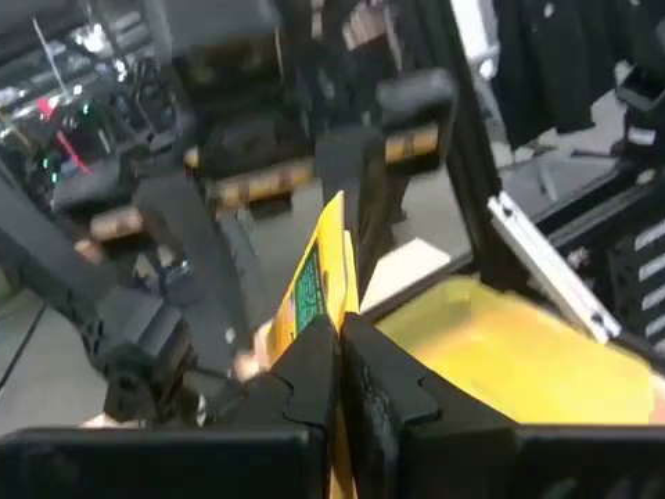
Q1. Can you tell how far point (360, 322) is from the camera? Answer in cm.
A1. 9.9 cm.

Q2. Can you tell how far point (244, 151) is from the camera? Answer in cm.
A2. 20.3 cm.

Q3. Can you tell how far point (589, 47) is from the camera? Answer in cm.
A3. 152.8 cm.

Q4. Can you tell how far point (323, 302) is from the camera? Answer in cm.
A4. 12.1 cm.

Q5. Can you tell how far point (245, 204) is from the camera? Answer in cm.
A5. 21.6 cm.

